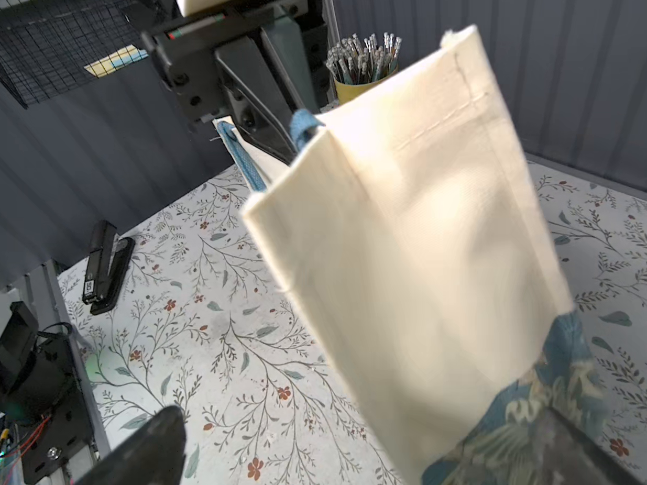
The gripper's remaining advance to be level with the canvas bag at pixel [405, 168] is 5 centimetres.
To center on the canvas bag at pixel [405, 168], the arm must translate right.
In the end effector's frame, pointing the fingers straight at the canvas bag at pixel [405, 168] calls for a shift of 1 centimetre to the right and 5 centimetres up.
